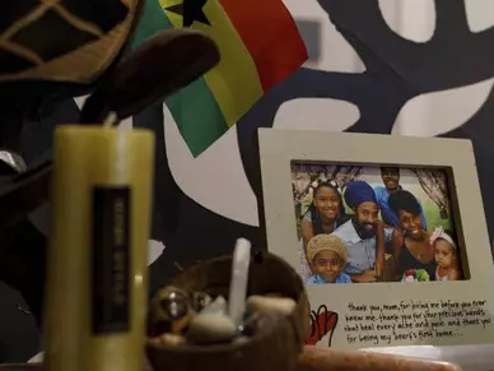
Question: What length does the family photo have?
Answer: Approx. 0.142m.

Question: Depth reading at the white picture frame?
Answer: Approx. 1.080m.

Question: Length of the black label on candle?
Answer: Approx. 0.090m.

